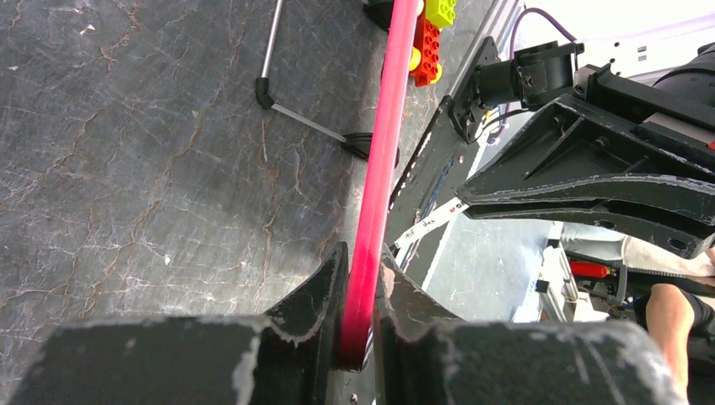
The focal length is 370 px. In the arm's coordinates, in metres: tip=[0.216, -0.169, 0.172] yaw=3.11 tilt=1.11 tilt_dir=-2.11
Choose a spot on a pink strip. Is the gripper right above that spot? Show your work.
Pink strip: at (353, 312)
Where the gripper would land: (200, 232)
Error right in the image ≈ -0.037 m, ignoring height (the point only appears right of the landing spot because of the viewpoint)
Error up in the image ≈ -0.011 m
Image right, in the arm's axes = (cos(yaw), sin(yaw)) = (cos(3.11), sin(3.11)) = (-1.000, 0.032)
Image up, in the arm's axes = (-sin(yaw), cos(yaw)) = (-0.032, -1.000)
Move = error right · image right + error up · image up = -0.037 · (-1.000, 0.032) + (-0.011) · (-0.032, -1.000) = (0.037, 0.010) m
Target = tip + move = (0.216, -0.169) + (0.037, 0.010) = (0.253, -0.159) m
Length of the move = √(0.037² + 0.010²) = 0.038 m
Lined up (within 0.02 m)? 0.038 ≥ 0.02, so no
